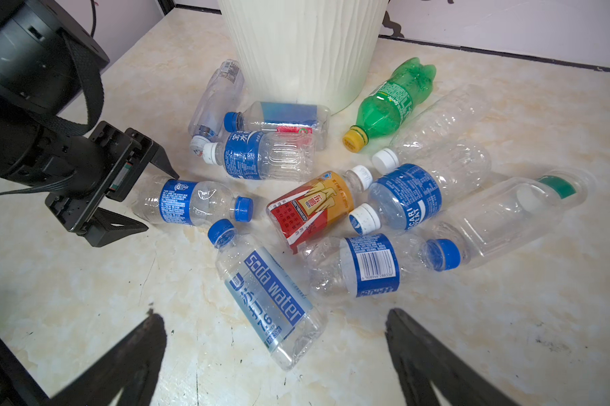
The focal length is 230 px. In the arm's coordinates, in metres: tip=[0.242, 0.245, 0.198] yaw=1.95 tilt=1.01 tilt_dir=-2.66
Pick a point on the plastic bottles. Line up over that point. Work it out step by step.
Plastic bottles: at (311, 196)
Spot straight below the gripper: (296, 330)
Error right in the picture ≈ 0.024 m
Error up in the picture ≈ 0.124 m
Picture right, in the arm's axes = (cos(yaw), sin(yaw)) = (cos(1.95), sin(1.95)) = (-0.370, 0.929)
Picture up, in the arm's axes = (-sin(yaw), cos(yaw)) = (-0.929, -0.370)
Move = error right · picture right + error up · picture up = 0.024 · (-0.370, 0.929) + 0.124 · (-0.929, -0.370) = (-0.124, -0.024) m
Goal = tip + move = (0.242, 0.245) + (-0.124, -0.024) = (0.118, 0.221) m
Distance to move = √((-0.124)² + (-0.024)²) = 0.126 m
Lined up before moving (within 0.02 m)? 0.126 ≥ 0.02, so no
